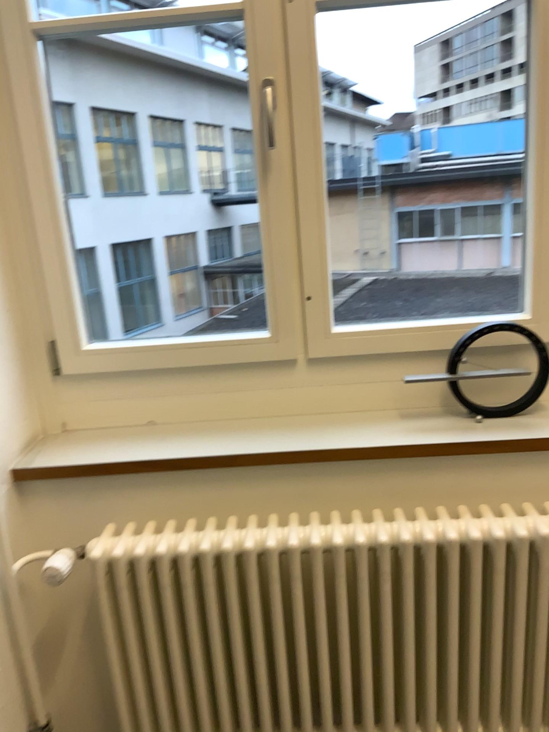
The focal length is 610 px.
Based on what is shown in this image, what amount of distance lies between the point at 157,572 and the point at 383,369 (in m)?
0.71

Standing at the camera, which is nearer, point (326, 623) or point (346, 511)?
point (346, 511)

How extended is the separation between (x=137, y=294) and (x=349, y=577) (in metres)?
3.15

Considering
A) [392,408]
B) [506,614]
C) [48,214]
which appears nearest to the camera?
[506,614]

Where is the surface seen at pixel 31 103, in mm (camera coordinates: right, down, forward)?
(-547, -577, 1382)

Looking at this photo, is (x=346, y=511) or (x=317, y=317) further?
(x=317, y=317)

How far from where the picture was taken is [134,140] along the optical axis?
3877 mm

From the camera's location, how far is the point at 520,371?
150 cm

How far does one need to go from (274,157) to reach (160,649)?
1.12m

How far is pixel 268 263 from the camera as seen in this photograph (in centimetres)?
144

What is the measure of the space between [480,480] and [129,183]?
3.25 metres

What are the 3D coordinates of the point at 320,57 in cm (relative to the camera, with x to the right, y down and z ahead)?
(10, -66, 135)

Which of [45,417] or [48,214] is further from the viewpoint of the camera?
[45,417]

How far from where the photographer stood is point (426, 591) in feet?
4.30

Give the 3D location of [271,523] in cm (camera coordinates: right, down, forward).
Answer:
(0, 36, 135)

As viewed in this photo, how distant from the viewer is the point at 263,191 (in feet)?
4.60

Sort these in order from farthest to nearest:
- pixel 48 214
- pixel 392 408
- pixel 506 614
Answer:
pixel 392 408
pixel 48 214
pixel 506 614

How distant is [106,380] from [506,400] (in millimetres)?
1006

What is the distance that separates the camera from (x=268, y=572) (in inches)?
50.2

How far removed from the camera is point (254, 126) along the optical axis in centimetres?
138

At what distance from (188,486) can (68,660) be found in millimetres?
542

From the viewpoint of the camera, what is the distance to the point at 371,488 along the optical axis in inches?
55.0

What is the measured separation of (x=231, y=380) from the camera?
5.09 feet
